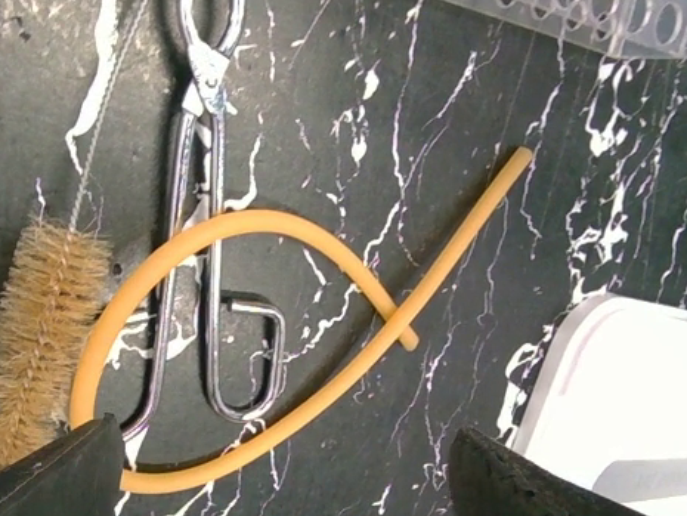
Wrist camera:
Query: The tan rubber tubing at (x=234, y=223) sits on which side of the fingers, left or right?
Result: The tan rubber tubing at (x=234, y=223) is positioned to the gripper's left.
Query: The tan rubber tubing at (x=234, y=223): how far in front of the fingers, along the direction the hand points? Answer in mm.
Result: Moving straight along its axis, the tool tip reaches the level of the tan rubber tubing at (x=234, y=223) after 78 mm.
